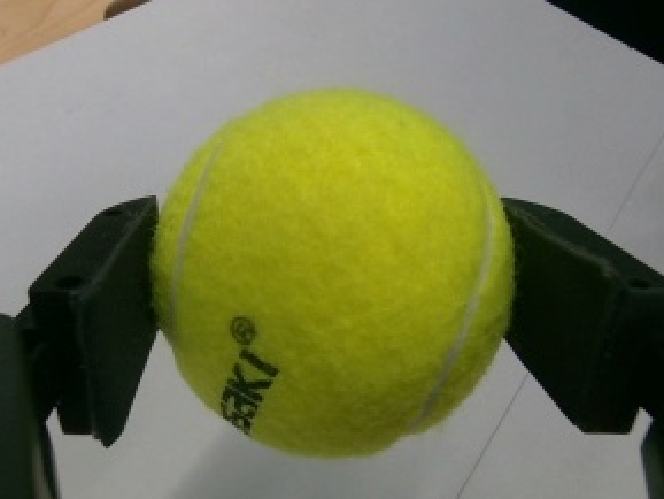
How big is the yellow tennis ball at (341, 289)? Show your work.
Real span ≈ 5.3 cm
Edge pixels: (259, 106), (406, 433)
Span in pixels = √((406 - 259)² + (433 - 106)²) = 359 px
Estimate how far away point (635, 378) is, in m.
0.076
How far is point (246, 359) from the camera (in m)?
0.066
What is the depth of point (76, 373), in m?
0.074
